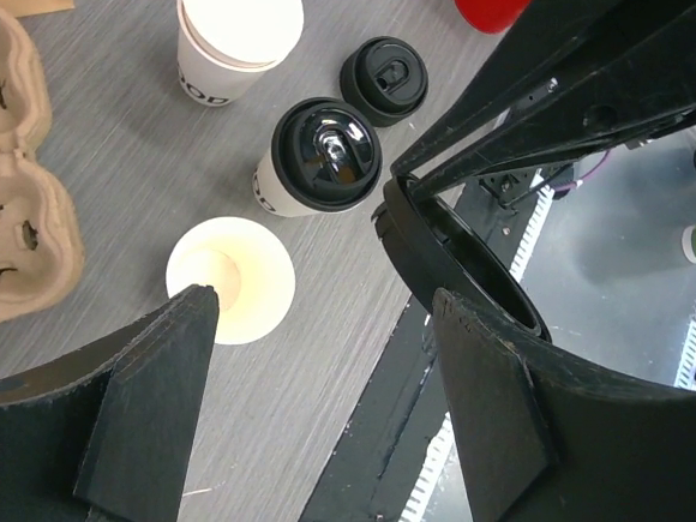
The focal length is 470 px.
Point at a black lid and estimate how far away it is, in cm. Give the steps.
Location: (384, 77)
Edges: (356, 51), (415, 110)
Size in pixels = √((415 - 356)² + (110 - 51)²) = 83 px
Physical size ≈ 8.6 cm
Depth = focal length × physical size / size in pixels = 470 × 8.6 / 83 = 48.7 cm
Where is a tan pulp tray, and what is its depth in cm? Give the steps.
Location: (16, 252)
Edges: (16, 21), (16, 316)
Size in pixels = 316 - 21 = 295 px
Physical size ≈ 19.9 cm
Depth = focal length × physical size / size in pixels = 470 × 19.9 / 295 = 31.7 cm
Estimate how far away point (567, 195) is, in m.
0.640
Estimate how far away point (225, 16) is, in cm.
32.5
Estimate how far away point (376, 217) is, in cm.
17.5
